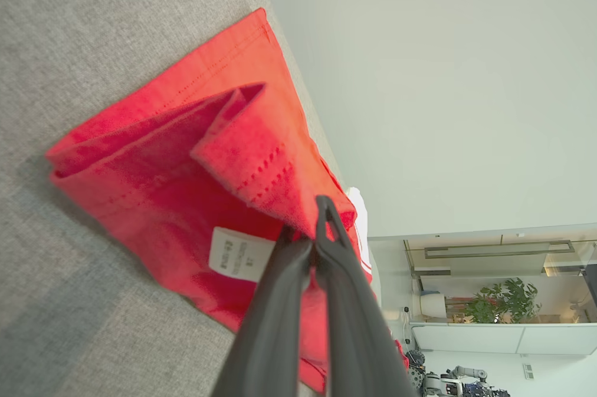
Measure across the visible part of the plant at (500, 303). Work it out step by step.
Real span: about 90.4 cm
Opposite edges: (466, 311), (535, 296)
Span in pixels = sqrt((535 - 466)^2 + (311 - 296)^2) = 71 px
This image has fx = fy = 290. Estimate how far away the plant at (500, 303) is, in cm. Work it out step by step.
Distance = focal length * real span / span in pixels = 290 * 90.4 / 71 = 369.2 cm
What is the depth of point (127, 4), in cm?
12.4
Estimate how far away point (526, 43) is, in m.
0.510
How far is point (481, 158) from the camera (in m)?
0.672
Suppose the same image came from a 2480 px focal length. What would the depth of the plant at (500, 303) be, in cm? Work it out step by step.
Distance = focal length * real span / span in pixels = 2480 * 90.4 / 71 = 3157.6 cm
